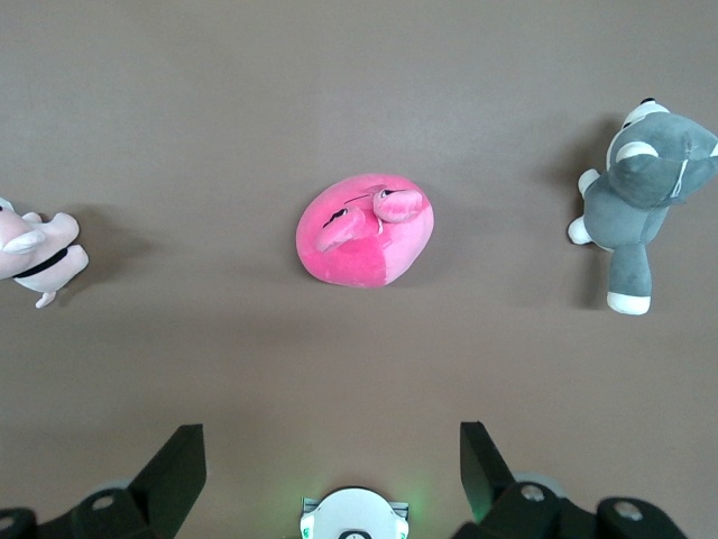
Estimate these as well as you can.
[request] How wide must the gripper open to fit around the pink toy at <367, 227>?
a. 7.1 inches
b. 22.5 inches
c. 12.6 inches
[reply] a. 7.1 inches
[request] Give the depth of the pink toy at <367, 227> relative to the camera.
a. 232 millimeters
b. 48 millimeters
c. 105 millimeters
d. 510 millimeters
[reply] d. 510 millimeters
